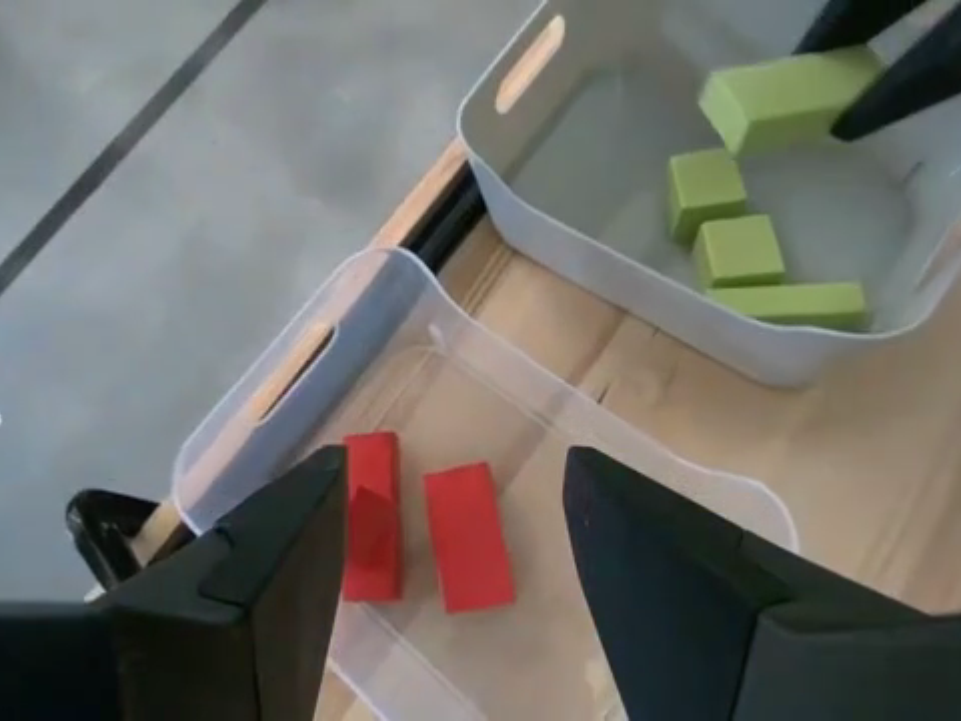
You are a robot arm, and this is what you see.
Question: Ignore everything else; how wide is the red block at pixel column 473, row 561? Use a full sentence.
Answer: The width across the red block at pixel column 473, row 561 works out to 3.0 centimeters.

Question: Could you tell me how long the red block at pixel column 473, row 561 is in the real world? Use a full sentence.
Answer: Judging from the image, the red block at pixel column 473, row 561 is about 5.9 centimeters long.

Question: Estimate the camera's range to the red block at pixel column 473, row 561. Use a full sentence.
Answer: Measured from the camera, the red block at pixel column 473, row 561 is 27.9 centimeters away.

